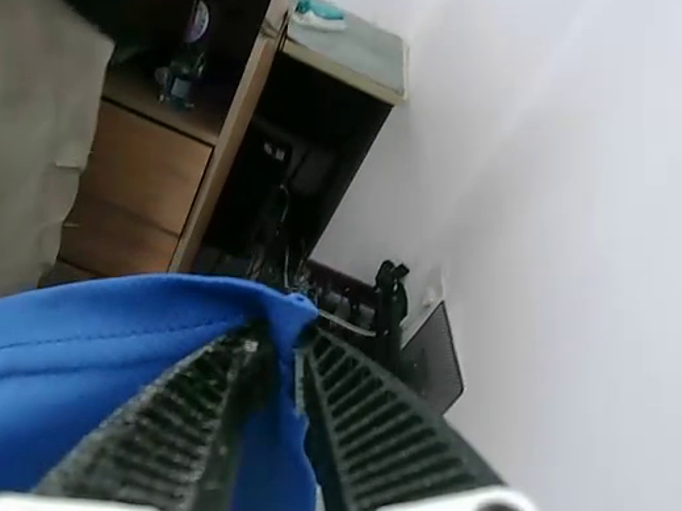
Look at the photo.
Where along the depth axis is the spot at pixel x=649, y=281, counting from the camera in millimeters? 632 mm.
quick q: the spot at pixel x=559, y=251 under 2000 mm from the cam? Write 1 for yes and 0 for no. 1
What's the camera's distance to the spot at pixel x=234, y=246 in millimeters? 1146 mm.
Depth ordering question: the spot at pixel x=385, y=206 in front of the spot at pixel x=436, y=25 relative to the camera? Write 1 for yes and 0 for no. 0
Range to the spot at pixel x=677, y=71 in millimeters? 666 mm.
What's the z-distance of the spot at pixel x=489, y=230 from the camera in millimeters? 960 mm.
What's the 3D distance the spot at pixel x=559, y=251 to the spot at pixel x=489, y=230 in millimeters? 182 mm.
